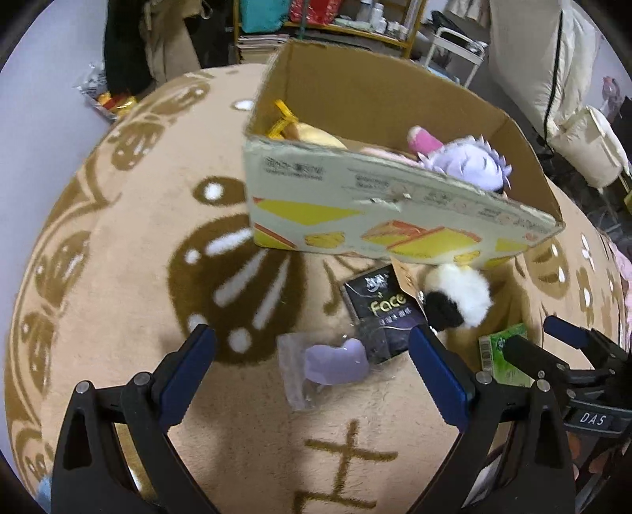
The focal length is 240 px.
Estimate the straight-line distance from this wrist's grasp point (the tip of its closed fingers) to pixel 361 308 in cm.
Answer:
4.9

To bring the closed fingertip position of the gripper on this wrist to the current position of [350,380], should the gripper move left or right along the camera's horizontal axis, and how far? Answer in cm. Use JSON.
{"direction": "right", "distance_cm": 2.6}

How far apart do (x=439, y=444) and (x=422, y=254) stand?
170 millimetres

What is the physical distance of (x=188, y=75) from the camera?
0.34m

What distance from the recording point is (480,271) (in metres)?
0.21

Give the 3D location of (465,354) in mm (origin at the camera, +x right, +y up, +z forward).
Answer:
(140, -88, 179)

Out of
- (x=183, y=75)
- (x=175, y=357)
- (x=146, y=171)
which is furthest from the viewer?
(x=183, y=75)

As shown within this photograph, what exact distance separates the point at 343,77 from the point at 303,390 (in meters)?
0.26

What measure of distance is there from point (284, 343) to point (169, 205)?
0.524ft

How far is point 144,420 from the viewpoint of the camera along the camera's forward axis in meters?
0.04

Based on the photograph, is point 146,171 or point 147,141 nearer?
point 146,171

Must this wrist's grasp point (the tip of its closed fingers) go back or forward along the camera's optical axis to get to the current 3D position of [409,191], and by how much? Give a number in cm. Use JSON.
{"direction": "back", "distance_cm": 2.1}

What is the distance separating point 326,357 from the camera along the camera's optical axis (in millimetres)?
151

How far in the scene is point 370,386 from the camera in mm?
160

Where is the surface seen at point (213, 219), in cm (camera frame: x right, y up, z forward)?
(-8.3, 3.2, 19.1)

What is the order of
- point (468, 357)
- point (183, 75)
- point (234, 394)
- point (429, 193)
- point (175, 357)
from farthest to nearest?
point (183, 75) → point (468, 357) → point (234, 394) → point (429, 193) → point (175, 357)

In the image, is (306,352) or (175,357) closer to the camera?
(175,357)

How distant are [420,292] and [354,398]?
0.329ft

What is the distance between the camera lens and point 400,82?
0.557 ft

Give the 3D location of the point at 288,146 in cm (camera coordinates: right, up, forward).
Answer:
(-1.0, 4.4, 8.9)

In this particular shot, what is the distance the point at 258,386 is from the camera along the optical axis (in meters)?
0.15

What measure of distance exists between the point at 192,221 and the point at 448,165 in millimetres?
213

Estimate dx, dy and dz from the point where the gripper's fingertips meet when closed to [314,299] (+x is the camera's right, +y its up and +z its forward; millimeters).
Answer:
(2, 4, 53)

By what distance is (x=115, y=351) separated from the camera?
13.6 cm

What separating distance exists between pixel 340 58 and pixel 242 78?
0.819ft

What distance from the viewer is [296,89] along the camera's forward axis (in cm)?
18.7
